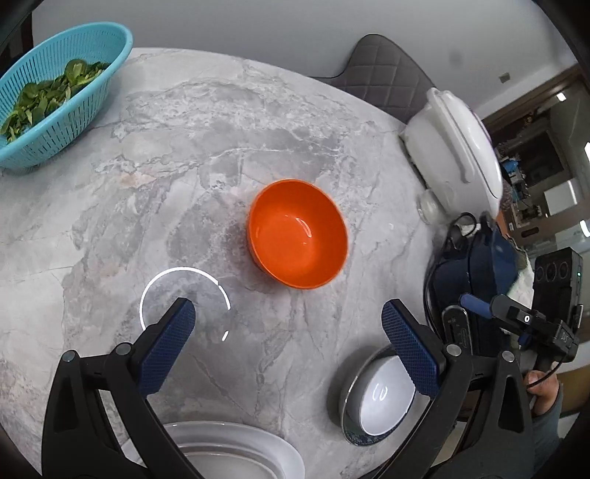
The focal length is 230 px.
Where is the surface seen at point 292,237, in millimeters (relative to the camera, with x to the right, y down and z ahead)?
(5, 2, 255)

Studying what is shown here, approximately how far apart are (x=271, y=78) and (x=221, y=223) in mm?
293

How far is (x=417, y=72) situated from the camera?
563mm

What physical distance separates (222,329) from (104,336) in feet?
0.40

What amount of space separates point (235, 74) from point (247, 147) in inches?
6.44

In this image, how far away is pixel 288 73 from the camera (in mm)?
366

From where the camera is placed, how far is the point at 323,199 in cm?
24.6

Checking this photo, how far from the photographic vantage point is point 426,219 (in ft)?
1.40

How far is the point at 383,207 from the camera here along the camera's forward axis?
370 millimetres

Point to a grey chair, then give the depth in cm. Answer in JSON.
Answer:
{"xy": [383, 77], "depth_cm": 63.8}

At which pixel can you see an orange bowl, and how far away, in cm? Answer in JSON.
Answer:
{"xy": [298, 233], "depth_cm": 25.9}

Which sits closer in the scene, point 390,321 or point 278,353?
point 390,321

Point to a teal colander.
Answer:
(69, 120)

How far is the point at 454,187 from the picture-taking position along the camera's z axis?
1.275 feet

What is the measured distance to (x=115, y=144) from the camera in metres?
0.19

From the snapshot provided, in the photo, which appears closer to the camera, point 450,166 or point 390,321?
point 390,321

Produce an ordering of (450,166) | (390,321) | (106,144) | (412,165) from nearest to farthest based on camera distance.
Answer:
1. (390,321)
2. (106,144)
3. (450,166)
4. (412,165)

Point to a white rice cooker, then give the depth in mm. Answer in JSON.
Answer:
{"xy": [457, 151], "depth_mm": 333}

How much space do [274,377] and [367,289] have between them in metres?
0.17

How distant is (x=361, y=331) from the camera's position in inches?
10.98

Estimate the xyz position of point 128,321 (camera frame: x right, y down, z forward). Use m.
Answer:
(-0.148, 0.080, 0.163)
